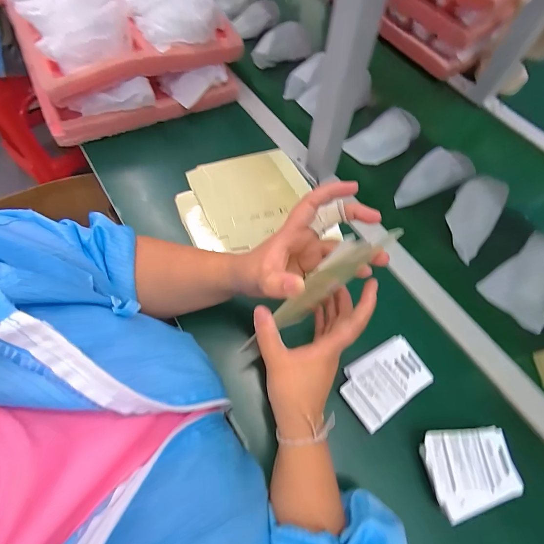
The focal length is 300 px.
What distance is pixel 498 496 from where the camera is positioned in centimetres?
28.8

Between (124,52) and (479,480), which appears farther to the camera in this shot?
(124,52)

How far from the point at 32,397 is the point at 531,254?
576 mm

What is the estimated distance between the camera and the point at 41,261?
0.23 m

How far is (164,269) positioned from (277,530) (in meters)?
0.26

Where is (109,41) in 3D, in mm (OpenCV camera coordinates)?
(-252, -356, 478)

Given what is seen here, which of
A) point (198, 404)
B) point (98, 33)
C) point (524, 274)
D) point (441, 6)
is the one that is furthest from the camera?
point (441, 6)

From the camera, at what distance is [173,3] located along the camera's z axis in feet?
1.65

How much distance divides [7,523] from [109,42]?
596 mm

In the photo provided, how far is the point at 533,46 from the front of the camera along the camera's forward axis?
56.1 centimetres

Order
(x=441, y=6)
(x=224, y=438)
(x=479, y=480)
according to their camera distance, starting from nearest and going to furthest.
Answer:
1. (x=224, y=438)
2. (x=479, y=480)
3. (x=441, y=6)

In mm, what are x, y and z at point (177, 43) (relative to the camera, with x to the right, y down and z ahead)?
(-152, -369, 496)

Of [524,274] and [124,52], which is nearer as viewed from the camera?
[524,274]

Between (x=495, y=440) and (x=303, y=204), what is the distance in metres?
0.33

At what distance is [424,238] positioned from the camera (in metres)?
0.47

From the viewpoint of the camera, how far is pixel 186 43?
50.4cm

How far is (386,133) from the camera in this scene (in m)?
0.54

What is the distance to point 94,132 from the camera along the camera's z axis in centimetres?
51.7

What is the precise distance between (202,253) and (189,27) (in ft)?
1.33

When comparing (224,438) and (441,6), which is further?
(441,6)

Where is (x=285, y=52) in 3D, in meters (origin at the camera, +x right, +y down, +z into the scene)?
(0.030, -0.460, 0.642)

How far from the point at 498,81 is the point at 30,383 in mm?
872

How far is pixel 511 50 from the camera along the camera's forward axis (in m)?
0.58
